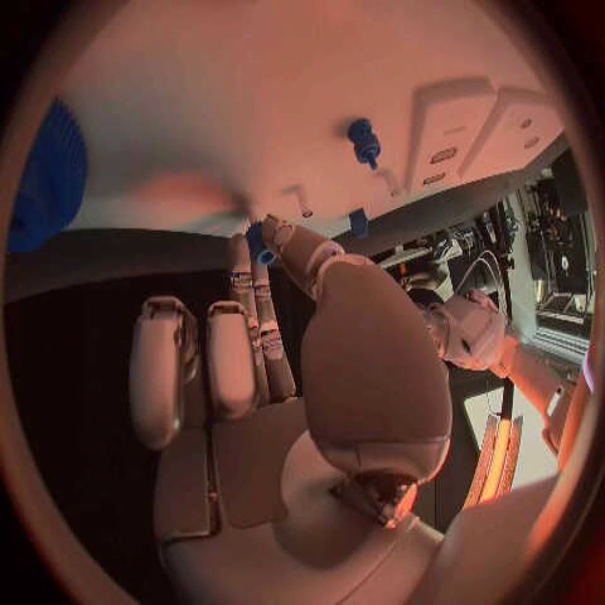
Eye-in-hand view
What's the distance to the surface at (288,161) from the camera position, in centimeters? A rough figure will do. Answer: approximately 9 cm
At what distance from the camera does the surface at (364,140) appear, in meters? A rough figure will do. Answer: approximately 0.07 m
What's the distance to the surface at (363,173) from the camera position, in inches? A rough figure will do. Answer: approximately 4 in
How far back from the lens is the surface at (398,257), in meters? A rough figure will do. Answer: approximately 1.35 m
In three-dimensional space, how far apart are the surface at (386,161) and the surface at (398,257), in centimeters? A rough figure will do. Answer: approximately 152 cm
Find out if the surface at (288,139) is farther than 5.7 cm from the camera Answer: yes
